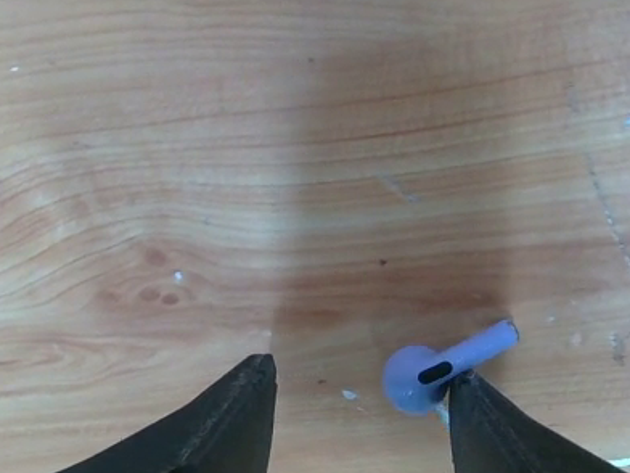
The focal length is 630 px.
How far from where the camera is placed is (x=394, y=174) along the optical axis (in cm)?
13.2

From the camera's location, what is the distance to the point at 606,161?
121 mm

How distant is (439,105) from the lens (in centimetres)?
12.5

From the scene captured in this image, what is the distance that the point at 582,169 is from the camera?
12.3 centimetres

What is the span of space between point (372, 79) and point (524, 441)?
0.074 meters

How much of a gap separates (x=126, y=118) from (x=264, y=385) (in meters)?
0.065

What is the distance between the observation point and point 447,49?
12.1cm

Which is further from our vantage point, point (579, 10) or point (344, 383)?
point (344, 383)

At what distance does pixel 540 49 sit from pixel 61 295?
12.7cm

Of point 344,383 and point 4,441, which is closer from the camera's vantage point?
point 344,383

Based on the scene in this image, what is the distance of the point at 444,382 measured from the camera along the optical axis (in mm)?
145

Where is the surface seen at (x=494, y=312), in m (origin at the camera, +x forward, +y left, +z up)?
(0.138, -0.040, -0.017)

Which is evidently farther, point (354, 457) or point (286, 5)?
point (354, 457)

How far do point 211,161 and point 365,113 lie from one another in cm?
3.6

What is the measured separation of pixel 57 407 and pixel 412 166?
0.406 ft

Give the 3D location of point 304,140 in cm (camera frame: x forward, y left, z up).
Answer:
(13.5, 0.2, 2.0)

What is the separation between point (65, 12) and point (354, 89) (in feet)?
0.203

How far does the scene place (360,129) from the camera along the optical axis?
0.131 meters

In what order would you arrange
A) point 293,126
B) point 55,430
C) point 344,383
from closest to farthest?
point 293,126 < point 344,383 < point 55,430

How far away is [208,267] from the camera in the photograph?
0.497ft

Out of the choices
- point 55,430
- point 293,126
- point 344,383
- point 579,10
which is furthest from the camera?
point 55,430

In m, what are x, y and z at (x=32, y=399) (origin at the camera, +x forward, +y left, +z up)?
(0.182, 0.081, -0.047)

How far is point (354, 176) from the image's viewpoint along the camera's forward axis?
0.442 ft
